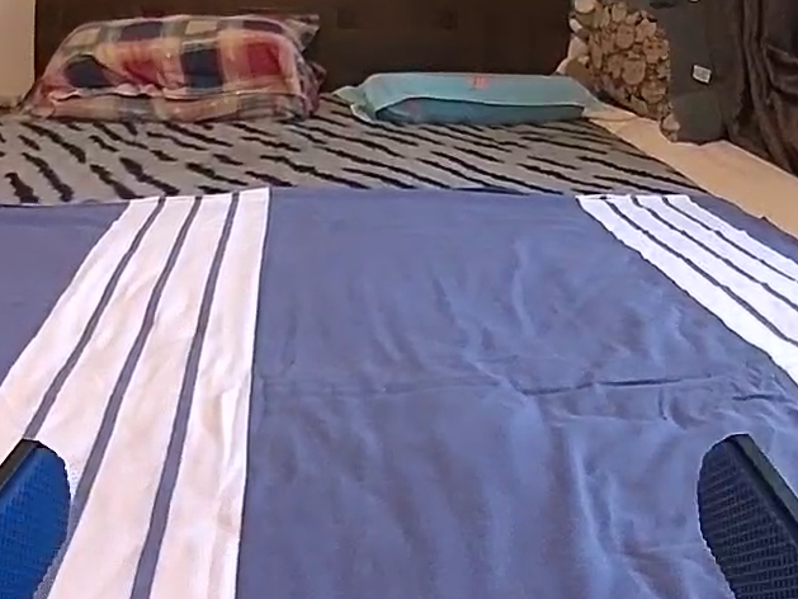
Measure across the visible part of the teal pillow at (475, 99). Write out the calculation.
Physical span: about 63.0 cm
Endpoints: (336, 97), (596, 101)
Apparent span = sqrt((596 - 336)^2 + (101 - 97)^2) = 260 px
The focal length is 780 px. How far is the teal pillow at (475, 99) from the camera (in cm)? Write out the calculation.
Distance = focal length * physical span / apparent span = 780 * 63.0 / 260 = 189.0 cm
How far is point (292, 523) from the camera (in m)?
0.406
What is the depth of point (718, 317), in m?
0.722
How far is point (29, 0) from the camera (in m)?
2.035
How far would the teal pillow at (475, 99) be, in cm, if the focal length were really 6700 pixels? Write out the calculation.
Distance = focal length * physical span / apparent span = 6700 * 63.0 / 260 = 1623.5 cm
